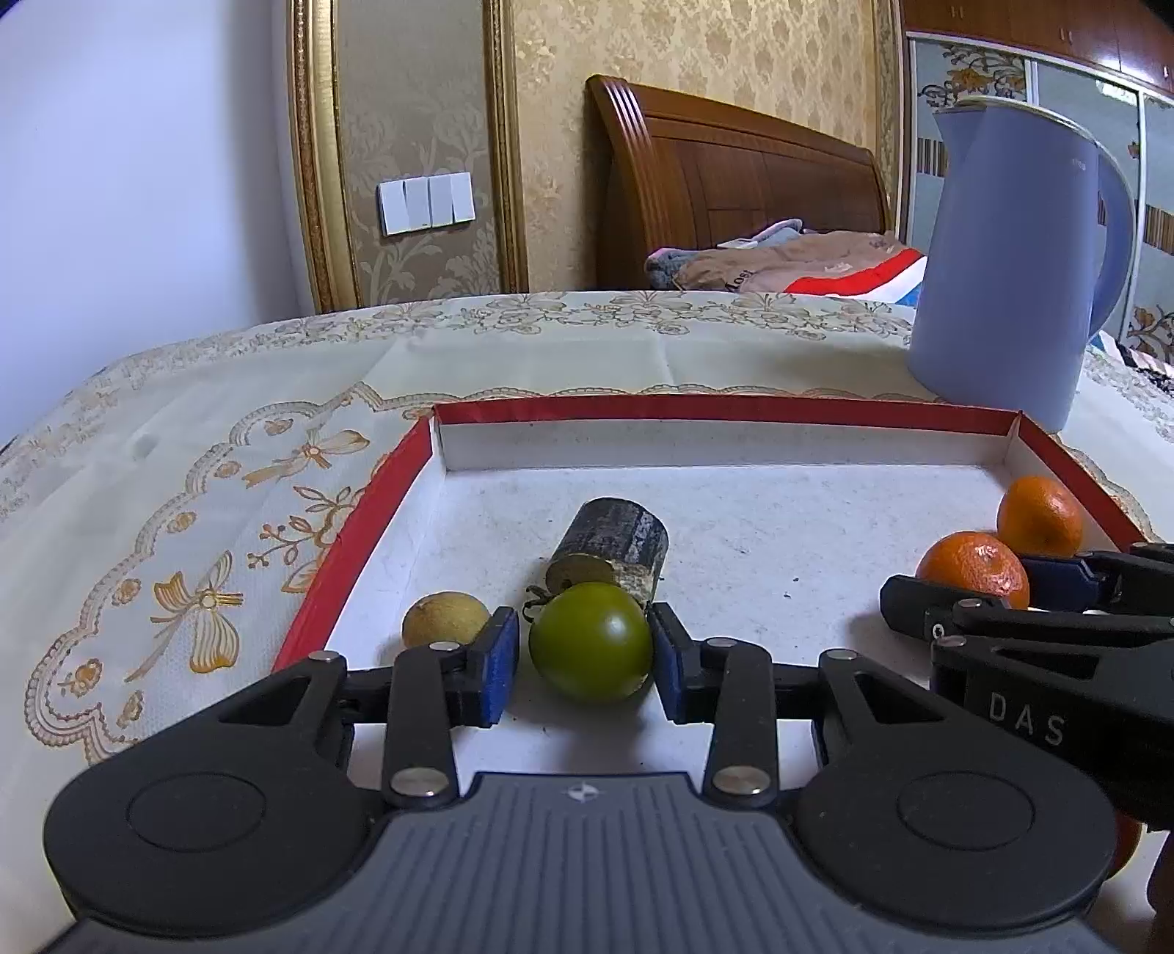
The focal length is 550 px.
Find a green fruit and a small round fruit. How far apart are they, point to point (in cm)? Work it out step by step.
Green fruit: at (588, 637), depth ≈ 13.1 cm
Small round fruit: at (972, 561), depth ≈ 14.5 cm
Offset across the image ≈ 12.6 cm
Depth offset = 14.5 - 13.1 = 1.4 cm
Straight-line distance = √(offset across the image² + depth offset²) = √(12.6² + 1.4²) = 12.7 cm
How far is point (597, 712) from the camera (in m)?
0.150
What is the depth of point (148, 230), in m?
0.566
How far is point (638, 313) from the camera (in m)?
0.475
